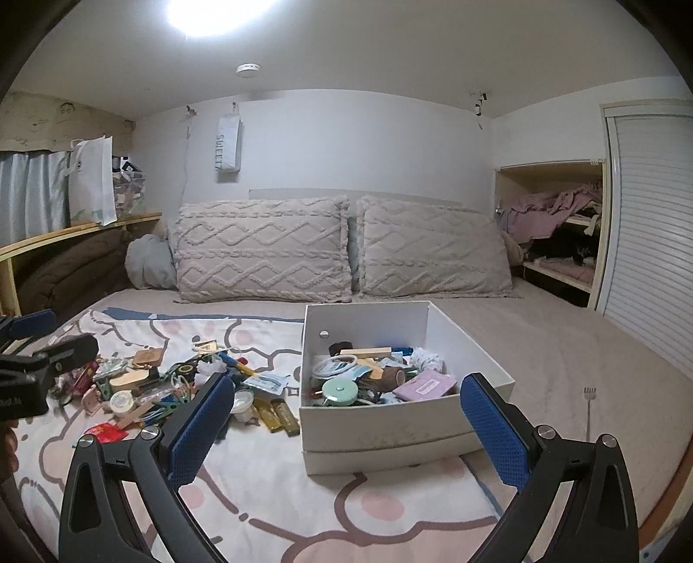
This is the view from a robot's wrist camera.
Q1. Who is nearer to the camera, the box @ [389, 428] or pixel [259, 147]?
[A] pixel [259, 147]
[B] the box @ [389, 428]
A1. B

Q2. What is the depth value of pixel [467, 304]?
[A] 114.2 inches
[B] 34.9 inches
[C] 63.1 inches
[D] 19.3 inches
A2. B

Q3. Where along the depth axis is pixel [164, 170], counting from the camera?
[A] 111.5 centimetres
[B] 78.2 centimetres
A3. A

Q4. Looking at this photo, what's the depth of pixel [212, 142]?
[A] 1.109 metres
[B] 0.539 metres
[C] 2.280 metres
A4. A

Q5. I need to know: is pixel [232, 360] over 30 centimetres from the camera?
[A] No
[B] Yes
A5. B

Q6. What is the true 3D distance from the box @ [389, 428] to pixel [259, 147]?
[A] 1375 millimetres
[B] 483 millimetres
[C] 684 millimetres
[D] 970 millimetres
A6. A

